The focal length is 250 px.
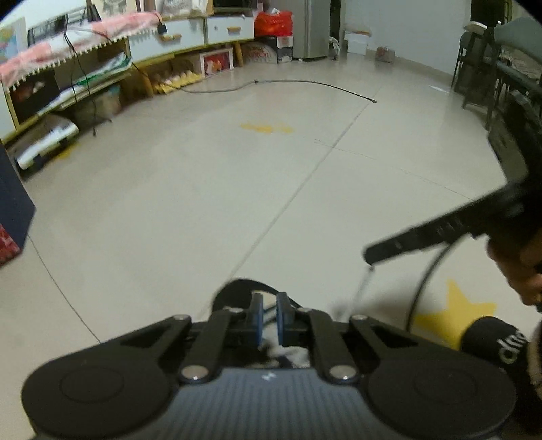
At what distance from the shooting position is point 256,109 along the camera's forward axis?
78.0 centimetres

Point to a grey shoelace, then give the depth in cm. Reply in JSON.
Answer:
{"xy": [360, 288], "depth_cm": 31.3}

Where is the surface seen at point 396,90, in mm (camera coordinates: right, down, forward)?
(727, -840, 1123)

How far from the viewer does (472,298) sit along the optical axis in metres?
0.283

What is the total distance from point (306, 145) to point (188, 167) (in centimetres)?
28.3

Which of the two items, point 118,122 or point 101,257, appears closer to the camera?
point 101,257

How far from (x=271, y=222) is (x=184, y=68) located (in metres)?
1.378

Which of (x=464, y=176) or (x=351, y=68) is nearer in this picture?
(x=464, y=176)

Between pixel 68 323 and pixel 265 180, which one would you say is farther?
pixel 265 180

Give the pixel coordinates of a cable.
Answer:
(288, 81)

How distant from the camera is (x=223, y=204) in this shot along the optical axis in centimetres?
43.4

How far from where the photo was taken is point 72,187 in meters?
0.513

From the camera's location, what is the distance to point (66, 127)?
0.672 meters

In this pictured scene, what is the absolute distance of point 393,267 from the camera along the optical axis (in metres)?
0.333

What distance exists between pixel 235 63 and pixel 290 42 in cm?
50.5

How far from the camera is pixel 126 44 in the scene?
70.0 cm

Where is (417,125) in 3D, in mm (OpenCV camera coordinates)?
(551, -416, 744)

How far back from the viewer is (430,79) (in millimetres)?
1872

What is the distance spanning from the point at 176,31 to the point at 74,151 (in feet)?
2.505

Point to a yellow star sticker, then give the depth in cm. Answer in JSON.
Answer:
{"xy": [454, 311], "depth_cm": 27.5}
